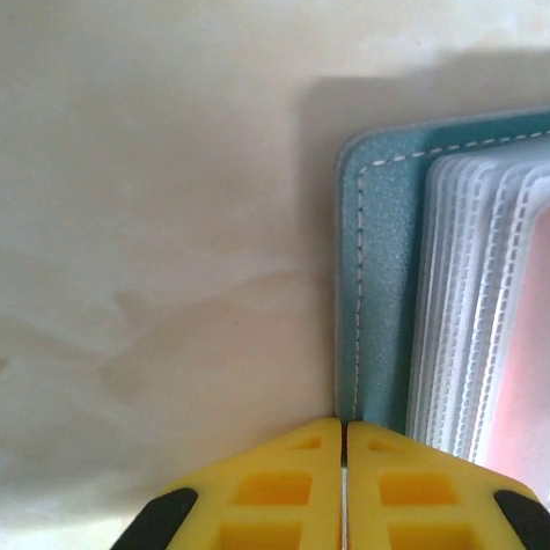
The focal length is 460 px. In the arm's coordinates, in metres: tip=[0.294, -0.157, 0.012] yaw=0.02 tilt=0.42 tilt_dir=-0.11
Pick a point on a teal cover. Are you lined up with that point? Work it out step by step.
Teal cover: pixel (385, 165)
Spot straight below the gripper: (343, 437)
Gap right in the image ≈ 0.003 m
Gap up in the image ≈ 0.059 m
Image right, in the arm's axes = (cos(yaw), sin(yaw)) = (cos(0.02), sin(0.02)) = (1.000, 0.020)
Image up, in the arm's axes = (-sin(yaw), cos(yaw)) = (-0.020, 1.000)
Move = gap right · image right + gap up · image up = 0.003 · (1.000, 0.020) + 0.059 · (-0.020, 1.000) = (0.002, 0.059) m
Target = tip + move = (0.294, -0.157) + (0.002, 0.059) = (0.296, -0.098) m
Distance to move = √(0.002² + 0.059²) = 0.059 m
Lined up (within 0.02 m)? 0.059 ≥ 0.02, so no
